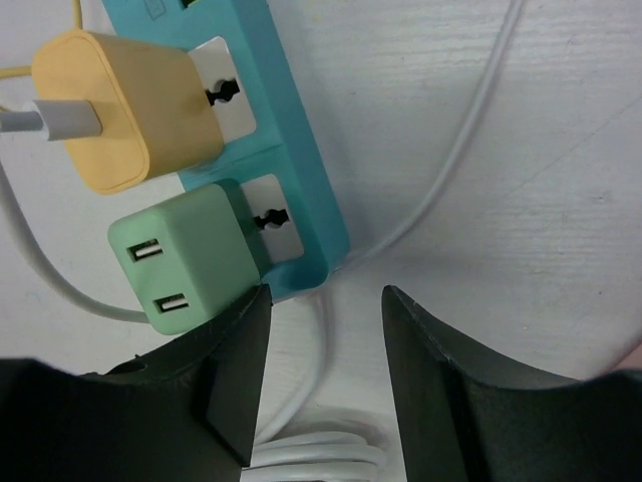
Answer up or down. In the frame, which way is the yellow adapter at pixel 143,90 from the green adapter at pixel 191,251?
up
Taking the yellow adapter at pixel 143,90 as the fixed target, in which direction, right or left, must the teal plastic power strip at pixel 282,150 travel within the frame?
left
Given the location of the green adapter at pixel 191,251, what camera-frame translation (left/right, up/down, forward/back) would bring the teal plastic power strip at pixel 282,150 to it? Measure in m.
0.024 left / 0.036 down / 0.025 back
